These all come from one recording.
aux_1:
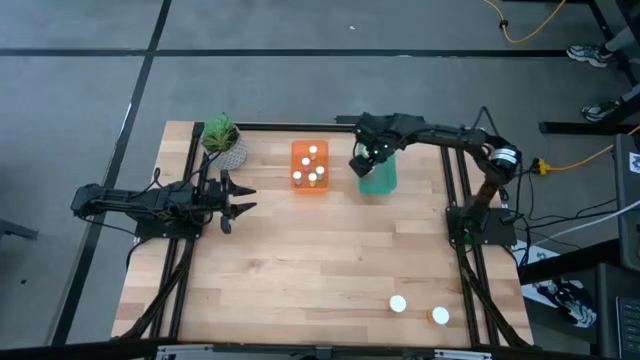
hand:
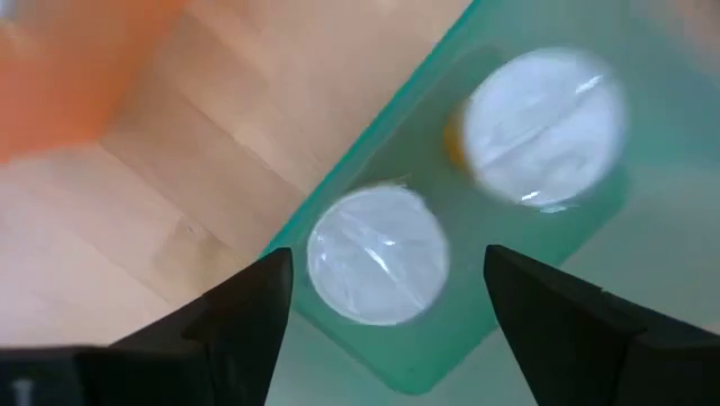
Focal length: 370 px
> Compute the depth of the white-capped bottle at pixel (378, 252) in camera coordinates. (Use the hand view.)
12.3 centimetres
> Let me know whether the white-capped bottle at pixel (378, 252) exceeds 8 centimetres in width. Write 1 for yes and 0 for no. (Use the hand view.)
0
